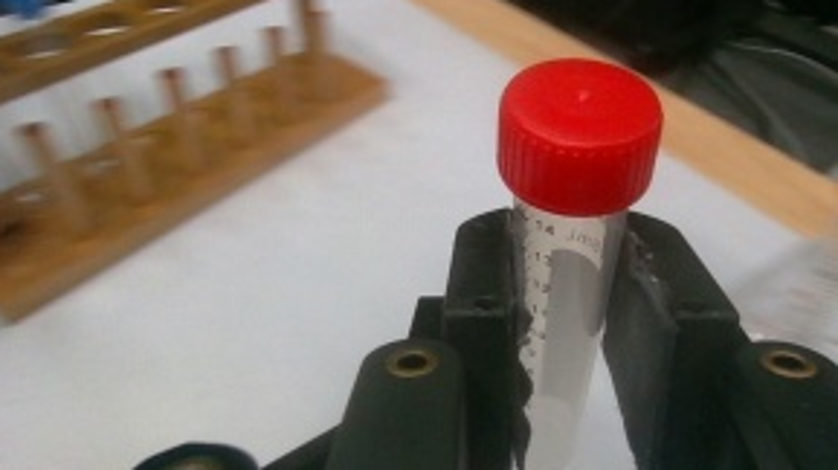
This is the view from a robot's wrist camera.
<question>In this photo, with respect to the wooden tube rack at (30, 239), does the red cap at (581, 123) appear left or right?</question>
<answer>right</answer>
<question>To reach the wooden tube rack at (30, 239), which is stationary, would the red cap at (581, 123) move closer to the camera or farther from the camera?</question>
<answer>farther</answer>
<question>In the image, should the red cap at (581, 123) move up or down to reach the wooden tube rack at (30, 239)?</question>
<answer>down</answer>
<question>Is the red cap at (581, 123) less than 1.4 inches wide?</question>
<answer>Yes.</answer>
